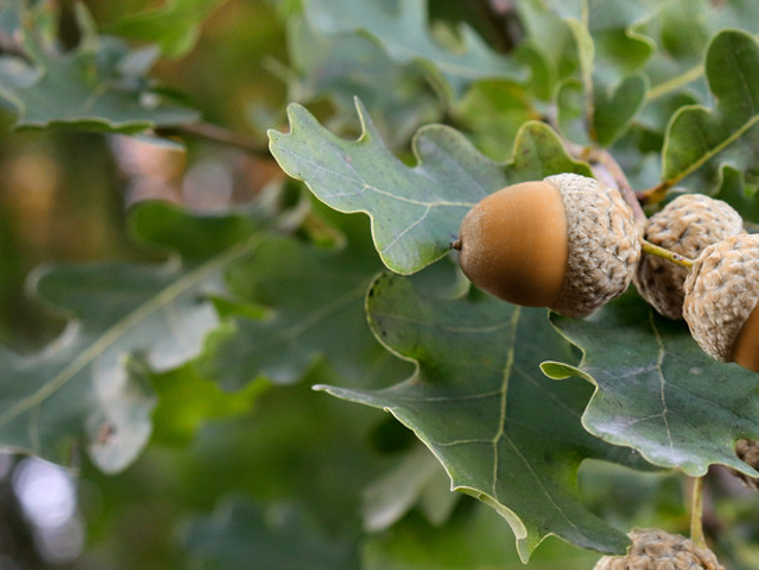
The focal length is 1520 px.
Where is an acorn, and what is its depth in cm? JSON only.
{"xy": [551, 243], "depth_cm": 19.5}
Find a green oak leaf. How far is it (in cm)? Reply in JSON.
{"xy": [70, 368], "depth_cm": 29.2}
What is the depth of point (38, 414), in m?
0.282
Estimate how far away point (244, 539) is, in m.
0.384
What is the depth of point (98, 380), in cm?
28.7
